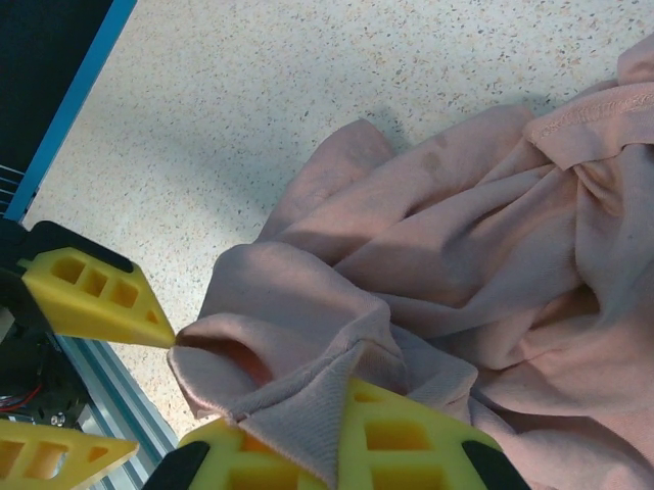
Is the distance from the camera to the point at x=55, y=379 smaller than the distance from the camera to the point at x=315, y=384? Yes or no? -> no
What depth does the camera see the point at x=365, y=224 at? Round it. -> 20 centimetres
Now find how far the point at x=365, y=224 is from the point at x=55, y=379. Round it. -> 42 centimetres
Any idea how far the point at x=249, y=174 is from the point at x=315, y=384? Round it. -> 31 centimetres
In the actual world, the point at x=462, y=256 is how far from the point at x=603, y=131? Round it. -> 8 centimetres
